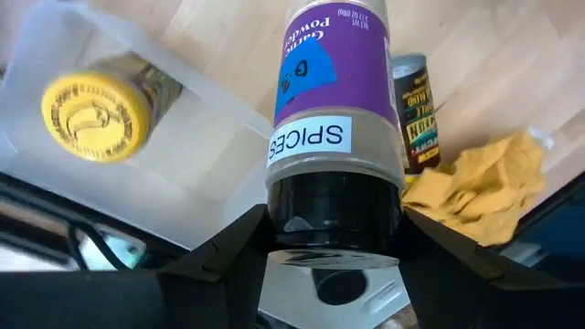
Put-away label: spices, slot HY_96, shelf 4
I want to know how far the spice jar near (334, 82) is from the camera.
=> 96 millimeters.
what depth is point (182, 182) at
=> 299 millimeters.
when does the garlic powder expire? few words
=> Can't tell from the photo.
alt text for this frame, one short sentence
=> A gripper holds an upside-down jar of garlic powder above some containers and a crumpled packet.
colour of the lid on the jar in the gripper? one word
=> Black
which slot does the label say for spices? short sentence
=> The label says slot HY_96.
